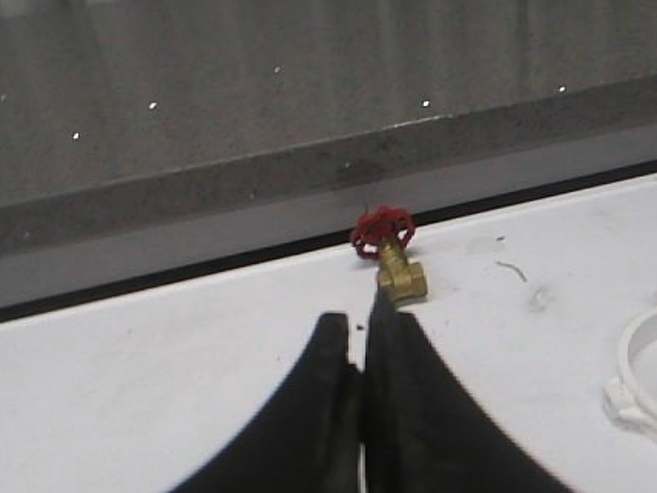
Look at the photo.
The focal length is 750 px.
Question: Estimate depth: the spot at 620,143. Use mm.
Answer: 633 millimeters.

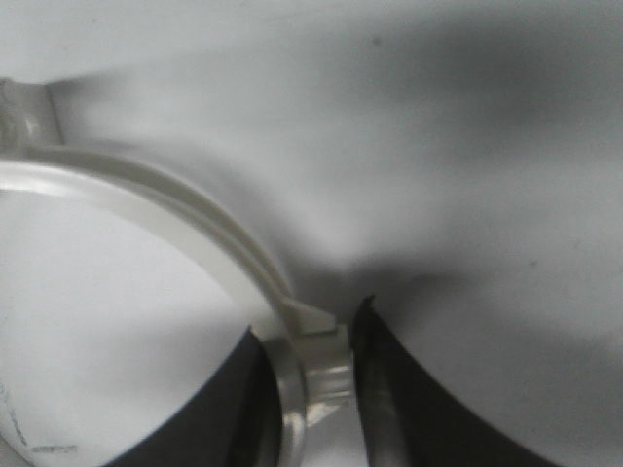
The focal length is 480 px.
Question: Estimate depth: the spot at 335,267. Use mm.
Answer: 124 millimeters.

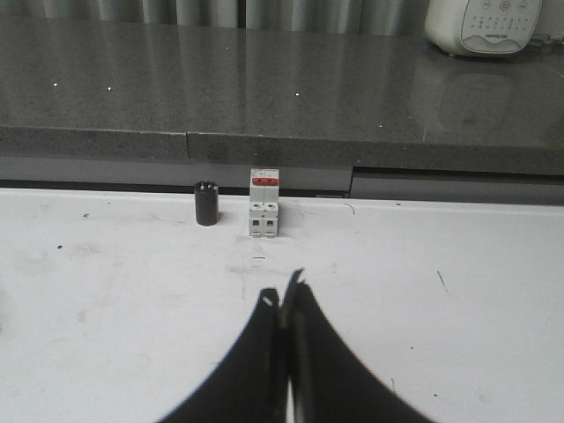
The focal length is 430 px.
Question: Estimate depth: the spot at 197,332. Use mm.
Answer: 416 millimeters.

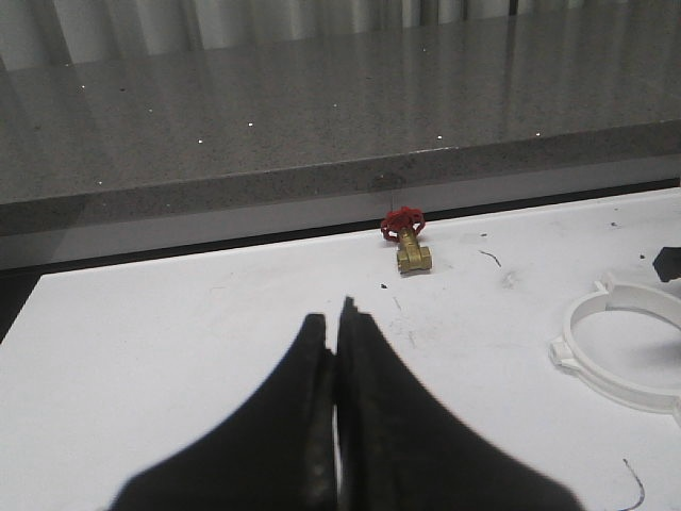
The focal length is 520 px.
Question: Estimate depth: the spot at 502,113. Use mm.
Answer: 664 millimeters.

